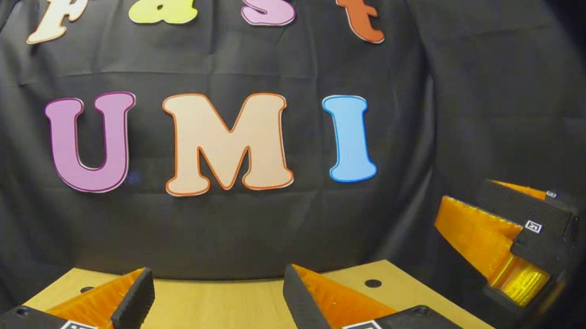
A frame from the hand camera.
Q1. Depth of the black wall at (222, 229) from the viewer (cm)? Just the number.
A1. 66.8

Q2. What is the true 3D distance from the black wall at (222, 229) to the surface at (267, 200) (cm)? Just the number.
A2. 15.7

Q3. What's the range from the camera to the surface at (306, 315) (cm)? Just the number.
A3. 9.8

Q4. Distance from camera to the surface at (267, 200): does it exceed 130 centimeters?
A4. no

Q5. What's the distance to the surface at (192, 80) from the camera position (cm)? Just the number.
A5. 63.0

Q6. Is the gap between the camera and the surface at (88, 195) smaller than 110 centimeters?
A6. yes

